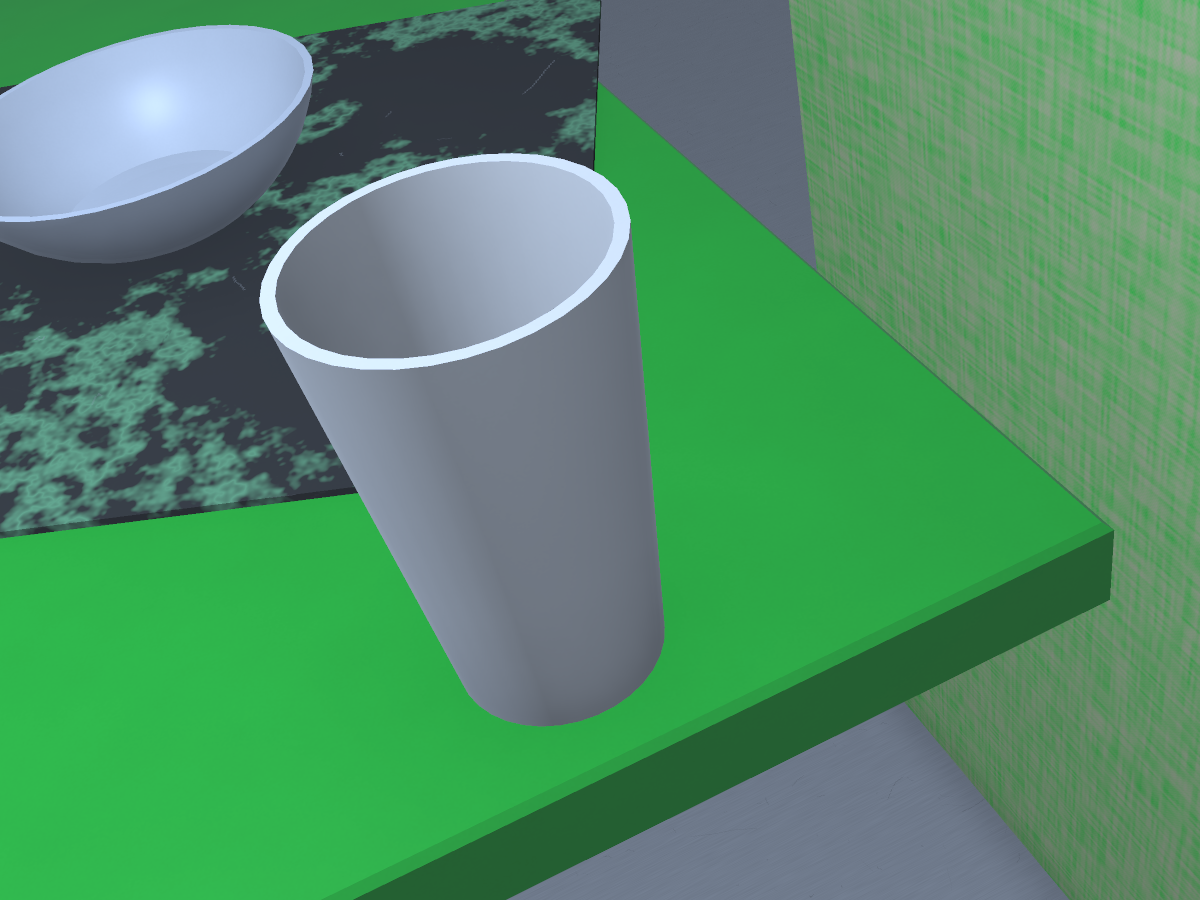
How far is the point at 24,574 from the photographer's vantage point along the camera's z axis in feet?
1.291

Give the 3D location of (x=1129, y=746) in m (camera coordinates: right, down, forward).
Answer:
(0.352, 0.197, 0.966)

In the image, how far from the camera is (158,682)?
0.353 meters

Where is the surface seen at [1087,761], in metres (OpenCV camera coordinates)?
(0.347, 0.222, 1.035)

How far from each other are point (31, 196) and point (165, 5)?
0.674 ft

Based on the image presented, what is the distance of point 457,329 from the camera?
1.031 feet

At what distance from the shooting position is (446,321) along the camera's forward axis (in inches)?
12.31

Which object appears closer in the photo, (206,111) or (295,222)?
(295,222)

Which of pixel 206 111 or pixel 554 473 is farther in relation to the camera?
pixel 206 111

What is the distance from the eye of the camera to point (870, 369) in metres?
0.394

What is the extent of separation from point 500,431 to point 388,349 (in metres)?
0.061

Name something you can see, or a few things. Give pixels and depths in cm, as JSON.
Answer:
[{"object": "cup", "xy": [492, 426], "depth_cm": 25.4}]

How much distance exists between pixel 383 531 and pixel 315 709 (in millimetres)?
68

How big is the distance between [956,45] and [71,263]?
0.518 metres

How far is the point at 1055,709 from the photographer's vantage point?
105.0 centimetres

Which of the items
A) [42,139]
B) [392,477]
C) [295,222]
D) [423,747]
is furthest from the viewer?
[42,139]

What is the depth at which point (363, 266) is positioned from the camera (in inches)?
11.69

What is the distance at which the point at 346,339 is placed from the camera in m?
0.296
